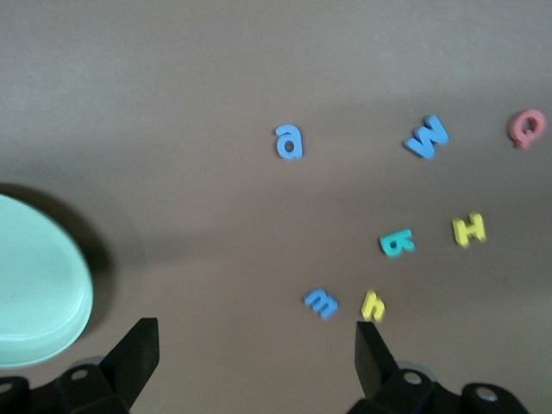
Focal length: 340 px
Prompt: Find the distance between pixel x=280, y=283 and the camera.
Response: 0.387 metres.

Prompt: Find the distance between the green plate located at x=43, y=285 and the camera.
Response: 0.355 metres.

Prompt: Find the distance between pixel x=463, y=373 and the camera.
Response: 0.456 metres.

Prompt: Find the distance between pixel x=445, y=195 and the camera.
Response: 0.371 metres.

Prompt: Find the distance between pixel x=221, y=195 and the camera.
Response: 0.347 metres.

Prompt: Find the distance between pixel x=511, y=210 and the camera.
Response: 0.385 metres.

